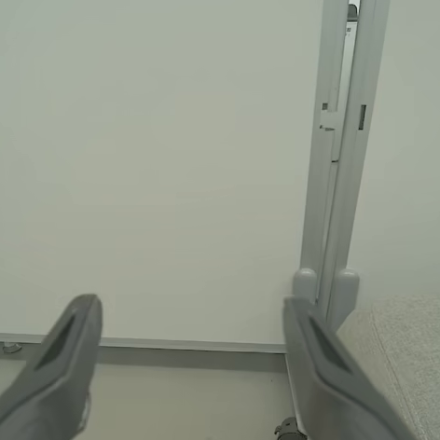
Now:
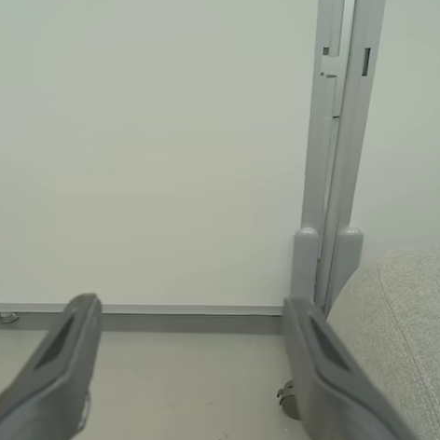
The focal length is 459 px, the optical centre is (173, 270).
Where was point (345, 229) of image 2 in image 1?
[342, 271]
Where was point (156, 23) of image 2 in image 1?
[167, 75]
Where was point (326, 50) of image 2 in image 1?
[325, 106]
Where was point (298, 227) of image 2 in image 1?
[297, 268]
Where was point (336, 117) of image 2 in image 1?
[334, 162]
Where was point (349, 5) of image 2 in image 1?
[346, 64]
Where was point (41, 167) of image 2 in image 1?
[52, 203]
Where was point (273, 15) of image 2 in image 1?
[276, 71]
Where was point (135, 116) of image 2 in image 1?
[144, 158]
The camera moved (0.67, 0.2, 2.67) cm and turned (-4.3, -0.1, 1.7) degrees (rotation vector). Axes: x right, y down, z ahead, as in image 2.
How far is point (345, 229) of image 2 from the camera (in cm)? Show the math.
Match in image 1: (342, 271)
Lens distortion: small
Corrected for the turn = (342, 271) rotated by (4.3, 0.1, -1.7) degrees = (343, 231)
Shift in x = 343 − 345 = -2 px, too small to triangulate
Depth ≈ 73.5 cm
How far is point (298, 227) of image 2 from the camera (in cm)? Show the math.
Match in image 1: (297, 268)
Lens distortion: small
Corrected for the turn = (297, 268) rotated by (4.3, 0.1, -1.7) degrees = (298, 230)
Shift in y = 230 − 227 = 3 px, too small to triangulate
Depth ≈ 75.1 cm
